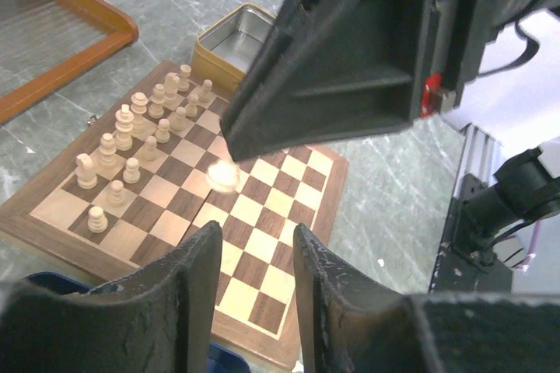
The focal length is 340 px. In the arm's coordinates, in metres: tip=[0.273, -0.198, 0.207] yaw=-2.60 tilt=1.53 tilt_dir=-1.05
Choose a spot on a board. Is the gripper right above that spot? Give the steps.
Board: pixel (288, 190)
Spot straight below the gripper: (184, 332)
Error right in the picture ≈ 0.096 m
Error up in the picture ≈ 0.165 m
Picture right, in the arm's axes = (cos(yaw), sin(yaw)) = (cos(-2.60), sin(-2.60)) = (-0.857, -0.516)
Picture up, in the arm's axes = (-sin(yaw), cos(yaw)) = (0.516, -0.857)
Move = error right × picture right + error up × picture up = 0.096 × (-0.857, -0.516) + 0.165 × (0.516, -0.857) = (0.003, -0.191) m
Goal = tip + move = (0.273, -0.198) + (0.003, -0.191) = (0.276, -0.389) m
Length of the move = √(0.003² + (-0.191)²) = 0.191 m
Lined up (within 0.02 m)? 0.191 ≥ 0.02, so no
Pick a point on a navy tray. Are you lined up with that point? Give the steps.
Navy tray: pixel (57, 281)
Spot straight below the gripper: (184, 332)
Error right in the picture ≈ -0.103 m
Error up in the picture ≈ 0.014 m
Picture right, in the arm's axes = (cos(yaw), sin(yaw)) = (cos(-2.60), sin(-2.60)) = (-0.857, -0.516)
Picture up, in the arm's axes = (-sin(yaw), cos(yaw)) = (0.516, -0.857)
Move = error right × picture right + error up × picture up = -0.103 × (-0.857, -0.516) + 0.014 × (0.516, -0.857) = (0.095, 0.041) m
Goal = tip + move = (0.273, -0.198) + (0.095, 0.041) = (0.368, -0.157) m
Length of the move = √(0.095² + 0.041²) = 0.103 m
Lined up (within 0.02 m)? 0.103 ≥ 0.02, so no
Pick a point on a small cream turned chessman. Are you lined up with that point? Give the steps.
Small cream turned chessman: pixel (124, 114)
Spot straight below the gripper: (184, 332)
Error right in the picture ≈ -0.096 m
Error up in the picture ≈ 0.167 m
Picture right, in the arm's axes = (cos(yaw), sin(yaw)) = (cos(-2.60), sin(-2.60)) = (-0.857, -0.516)
Picture up, in the arm's axes = (-sin(yaw), cos(yaw)) = (0.516, -0.857)
Move = error right × picture right + error up × picture up = -0.096 × (-0.857, -0.516) + 0.167 × (0.516, -0.857) = (0.168, -0.094) m
Goal = tip + move = (0.273, -0.198) + (0.168, -0.094) = (0.441, -0.292) m
Length of the move = √(0.168² + (-0.094)²) = 0.193 m
Lined up (within 0.02 m)? 0.193 ≥ 0.02, so no
